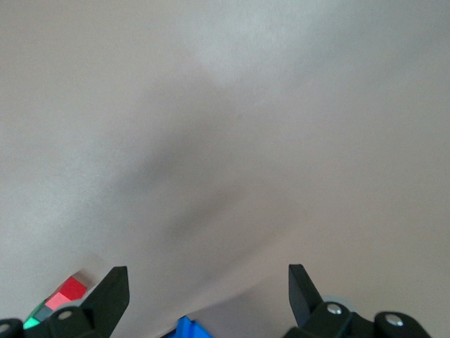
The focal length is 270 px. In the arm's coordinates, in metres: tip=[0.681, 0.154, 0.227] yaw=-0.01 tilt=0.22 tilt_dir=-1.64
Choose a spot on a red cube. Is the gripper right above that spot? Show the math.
Red cube: pixel (71, 289)
Where the gripper would land: (219, 159)
Offset right in the picture ≈ -0.236 m
Offset up in the picture ≈ -0.205 m
Picture right, in the arm's axes = (cos(yaw), sin(yaw)) = (cos(-0.01), sin(-0.01)) = (1.000, -0.010)
Picture up, in the arm's axes = (-sin(yaw), cos(yaw)) = (0.010, 1.000)
Move = offset right × picture right + offset up × picture up = -0.236 × (1.000, -0.010) + (-0.205) × (0.010, 1.000) = (-0.238, -0.203) m
New position = tip + move = (0.681, 0.154) + (-0.238, -0.203) = (0.443, -0.049) m
Distance to move = √((-0.238)² + (-0.203)²) = 0.313 m
Lined up (within 0.02 m)? 0.313 ≥ 0.02, so no
